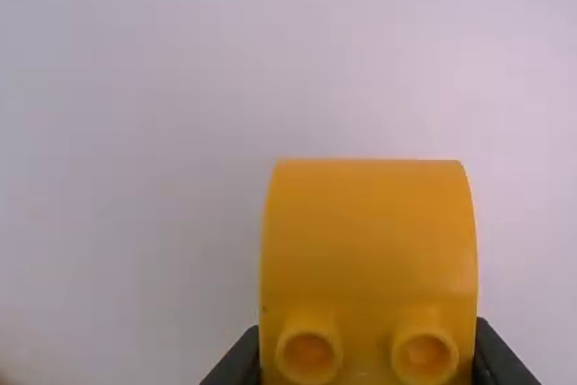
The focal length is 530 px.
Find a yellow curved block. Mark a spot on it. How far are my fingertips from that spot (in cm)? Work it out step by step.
Where the fingertips would meet: at (366, 351), depth ≈ 9.5 cm
Yellow curved block: at (371, 277), depth ≈ 7.6 cm
Forward = object depth − fingertip depth = 7.6 − 9.5 = -1.9 cm
Right of the fingertips ≈ 0.1 cm
Down from the fingertips ≈ -1.8 cm
Straight-line distance = √(forward² + right² + down²) = √((-1.9)² + 0.1² + (-1.8)²) = 2.6 cm
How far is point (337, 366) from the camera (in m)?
0.073
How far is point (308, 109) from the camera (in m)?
0.202
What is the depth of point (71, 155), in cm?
20.4
